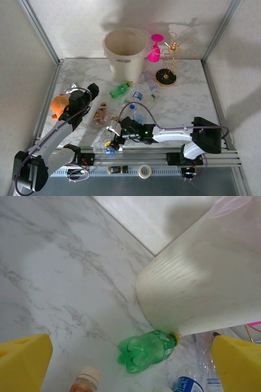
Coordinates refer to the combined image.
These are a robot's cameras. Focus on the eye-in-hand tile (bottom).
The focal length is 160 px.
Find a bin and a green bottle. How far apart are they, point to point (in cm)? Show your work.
Bin: at (196, 290), depth ~ 28.7 cm
Green bottle: at (147, 351), depth ~ 27.4 cm
Offset across the image ~ 13.8 cm
Depth offset = 28.7 - 27.4 = 1.3 cm
Straight-line distance = sqrt(offset across the image**2 + depth offset**2) = sqrt(13.8**2 + 1.3**2) = 13.9 cm
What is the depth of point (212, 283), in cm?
26.6
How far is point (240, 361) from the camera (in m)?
0.072
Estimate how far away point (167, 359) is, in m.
0.380
